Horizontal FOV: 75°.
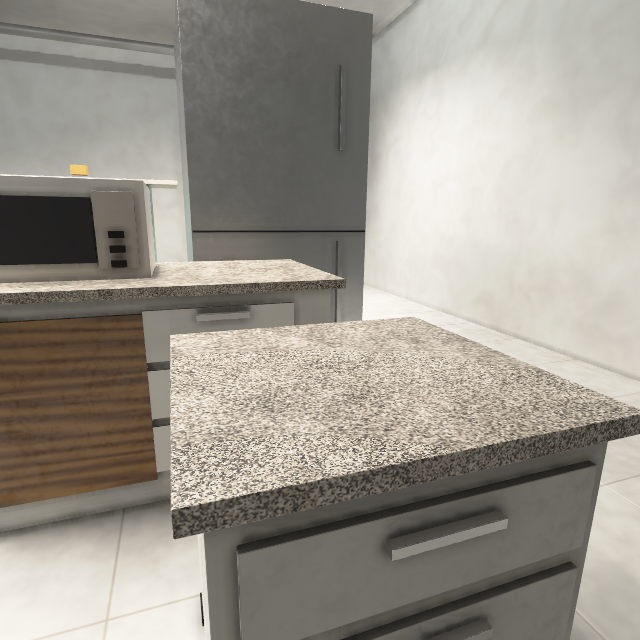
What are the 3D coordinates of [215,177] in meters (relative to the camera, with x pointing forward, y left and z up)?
(2.261, 0.567, 0.773)

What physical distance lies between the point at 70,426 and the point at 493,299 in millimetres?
3649

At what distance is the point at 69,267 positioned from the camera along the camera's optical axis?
1.425 meters

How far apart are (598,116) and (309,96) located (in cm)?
209.2

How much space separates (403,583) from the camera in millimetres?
560

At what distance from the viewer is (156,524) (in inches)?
56.68

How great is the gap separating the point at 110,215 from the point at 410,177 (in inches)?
174.99

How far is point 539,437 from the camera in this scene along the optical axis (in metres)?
0.559

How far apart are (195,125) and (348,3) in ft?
13.122

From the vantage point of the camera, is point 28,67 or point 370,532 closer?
point 370,532

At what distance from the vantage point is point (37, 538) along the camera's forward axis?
1372mm

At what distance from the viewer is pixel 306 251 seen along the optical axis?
2524mm

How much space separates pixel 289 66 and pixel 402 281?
3.644 meters

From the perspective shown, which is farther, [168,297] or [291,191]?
[291,191]

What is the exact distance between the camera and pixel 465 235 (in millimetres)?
4307

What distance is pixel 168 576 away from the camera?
4.043 feet

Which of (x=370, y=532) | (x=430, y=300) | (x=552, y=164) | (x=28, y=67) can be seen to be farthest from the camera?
(x=28, y=67)

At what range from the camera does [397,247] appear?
562.5cm

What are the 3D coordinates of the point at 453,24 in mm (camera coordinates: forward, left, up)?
(4257, -1364, 3020)

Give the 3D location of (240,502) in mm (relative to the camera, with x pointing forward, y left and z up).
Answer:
(431, 82, -189)

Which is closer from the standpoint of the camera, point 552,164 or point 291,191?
point 291,191

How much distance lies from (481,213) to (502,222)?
0.998ft

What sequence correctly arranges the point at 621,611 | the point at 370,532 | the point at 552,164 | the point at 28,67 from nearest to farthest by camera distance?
the point at 370,532
the point at 621,611
the point at 552,164
the point at 28,67
